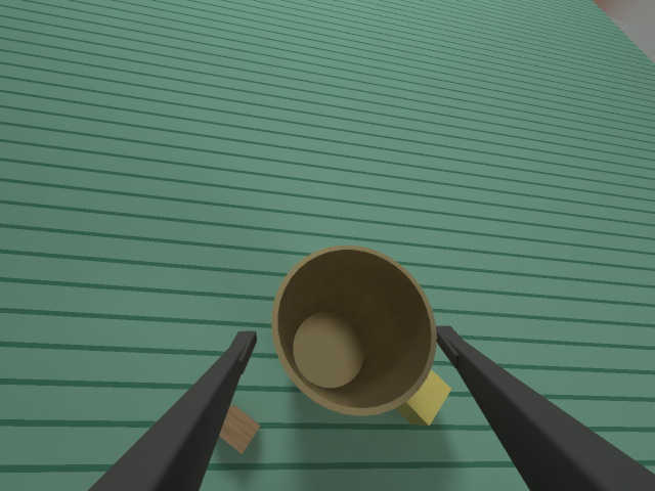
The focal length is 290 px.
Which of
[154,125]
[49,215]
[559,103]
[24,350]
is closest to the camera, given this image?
[24,350]

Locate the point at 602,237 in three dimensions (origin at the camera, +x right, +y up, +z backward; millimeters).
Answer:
(319, 9, -336)

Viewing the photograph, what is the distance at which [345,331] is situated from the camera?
22.7cm

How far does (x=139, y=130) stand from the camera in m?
0.296

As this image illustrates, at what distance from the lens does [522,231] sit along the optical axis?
12.57 inches

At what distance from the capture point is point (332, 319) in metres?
0.230

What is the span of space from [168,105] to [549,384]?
1.495 ft

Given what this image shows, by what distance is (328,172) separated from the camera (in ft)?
1.026

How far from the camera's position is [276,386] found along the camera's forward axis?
0.669 ft

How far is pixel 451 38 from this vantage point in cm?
52.9

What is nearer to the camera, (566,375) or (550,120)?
(566,375)

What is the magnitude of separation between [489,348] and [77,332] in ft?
1.029

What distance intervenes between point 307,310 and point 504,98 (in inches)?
18.45

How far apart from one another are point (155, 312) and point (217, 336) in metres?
0.049

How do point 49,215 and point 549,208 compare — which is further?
point 549,208

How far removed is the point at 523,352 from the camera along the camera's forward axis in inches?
9.80

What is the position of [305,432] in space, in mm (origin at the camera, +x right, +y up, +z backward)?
(-15, -125, -194)
